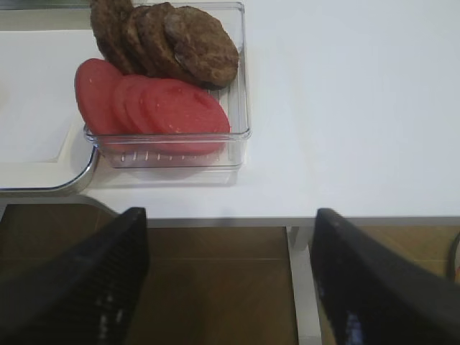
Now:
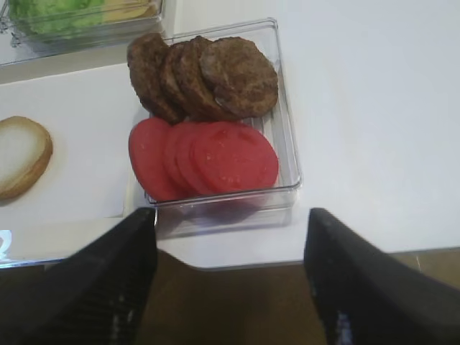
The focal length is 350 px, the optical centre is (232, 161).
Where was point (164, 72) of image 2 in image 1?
[126, 24]
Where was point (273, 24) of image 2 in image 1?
[240, 7]
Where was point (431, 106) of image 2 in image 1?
[376, 99]
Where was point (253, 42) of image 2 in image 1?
[219, 21]
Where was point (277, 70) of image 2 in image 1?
[239, 51]
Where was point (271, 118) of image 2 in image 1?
[228, 92]
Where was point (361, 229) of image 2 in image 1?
[302, 195]
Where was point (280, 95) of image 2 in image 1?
[239, 74]
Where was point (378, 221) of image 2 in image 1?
[319, 189]
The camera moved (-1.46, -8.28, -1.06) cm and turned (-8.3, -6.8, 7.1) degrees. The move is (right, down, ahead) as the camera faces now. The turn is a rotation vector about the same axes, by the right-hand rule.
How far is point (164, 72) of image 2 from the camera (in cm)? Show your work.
Match in image 1: (126, 24)
Lens distortion: small
Corrected for the turn = (126, 24) rotated by (8.3, 6.8, -7.1) degrees = (145, -20)
Parallax in y = -20 − 72 = -92 px
Pixels from centre = -20 − 161 = -181 px
Depth = (focal length × move down − pixels from centre × move ahead) ÷ parallax = (350 × (-8.28) − (-181) × (-1.06)) ÷ (-92) = (-2898 − 191.86) ÷ (-92) = -3089.86 ÷ (-92) = 33.6 cm
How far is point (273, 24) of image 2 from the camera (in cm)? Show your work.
Match in image 1: (240, 7)
Lens distortion: small
Corrected for the turn = (240, 7) rotated by (8.3, 6.8, -7.1) degrees = (260, -62)
Parallax in y = -62 − 24 = -86 px
Pixels from centre = -62 − 161 = -223 px
Depth = (focal length × move down − pixels from centre × move ahead) ÷ parallax = (350 × (-8.28) − (-223) × (-1.06)) ÷ (-86) = (-2898 − 236.38) ÷ (-86) = -3134.38 ÷ (-86) = 36.4 cm
